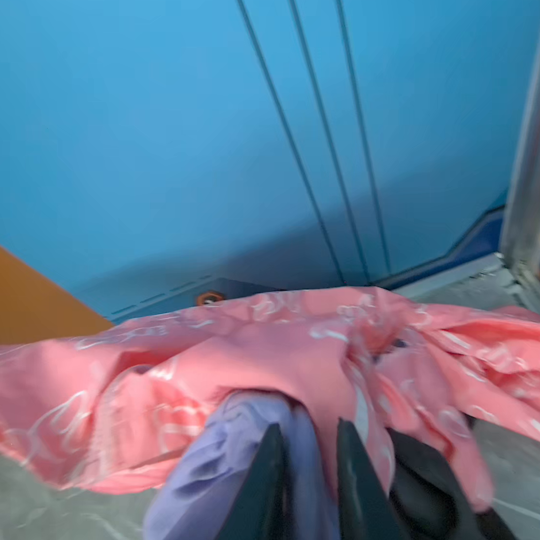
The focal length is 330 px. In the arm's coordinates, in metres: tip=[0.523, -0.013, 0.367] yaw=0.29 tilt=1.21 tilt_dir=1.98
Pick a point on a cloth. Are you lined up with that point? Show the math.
Cloth: at (190, 508)
Spot straight below the gripper: (308, 438)
Gap right in the picture ~ -0.024 m
Gap up in the picture ~ -0.016 m
Picture right, in the arm's axes = (cos(yaw), sin(yaw)) = (cos(0.29), sin(0.29)) = (0.958, 0.286)
Picture up, in the arm's axes = (-sin(yaw), cos(yaw)) = (-0.286, 0.958)
Move = gap right * picture right + gap up * picture up = -0.024 * (0.958, 0.286) + (-0.016) * (-0.286, 0.958) = (-0.018, -0.022) m
Target = tip + move = (0.523, -0.013) + (-0.018, -0.022) = (0.505, -0.035) m
Length of the move = sqrt((-0.018)**2 + (-0.022)**2) = 0.028 m
Lined up (within 0.02 m)? 0.028 >= 0.02, so no
